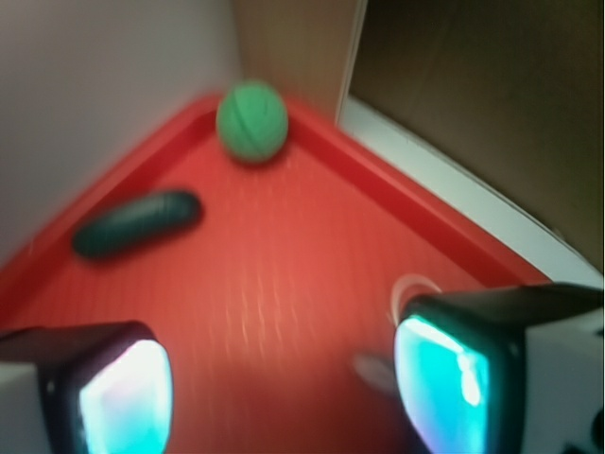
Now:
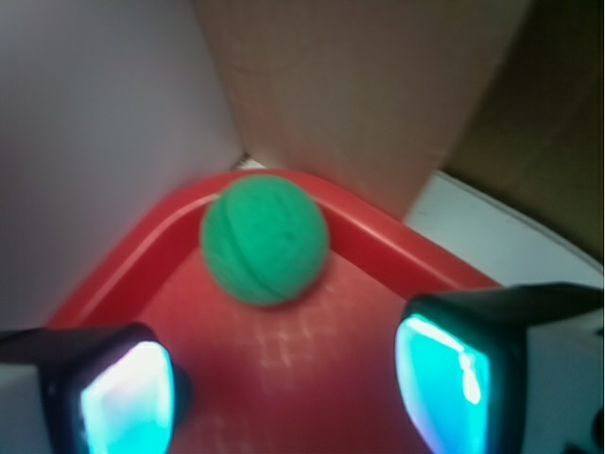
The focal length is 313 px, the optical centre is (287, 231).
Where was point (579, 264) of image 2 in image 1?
[451, 168]
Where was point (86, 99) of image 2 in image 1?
[165, 27]
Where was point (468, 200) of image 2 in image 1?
[384, 125]
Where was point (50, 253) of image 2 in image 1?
[127, 116]
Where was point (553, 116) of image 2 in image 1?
[422, 65]
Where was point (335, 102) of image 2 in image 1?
[295, 43]
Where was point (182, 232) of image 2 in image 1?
[202, 122]
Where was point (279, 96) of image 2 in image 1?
[267, 40]
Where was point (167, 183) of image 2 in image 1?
[195, 90]
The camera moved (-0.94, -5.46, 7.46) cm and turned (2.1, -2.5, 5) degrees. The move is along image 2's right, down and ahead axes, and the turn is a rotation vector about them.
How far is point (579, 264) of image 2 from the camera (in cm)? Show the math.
Same point in image 1: (451, 168)
Lens distortion: too large to triangulate
Depth by eye ≈ 11.3 cm
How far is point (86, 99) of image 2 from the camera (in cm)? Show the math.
Same point in image 1: (165, 27)
Lens distortion: too large to triangulate
Depth by eye ≈ 7.7 cm
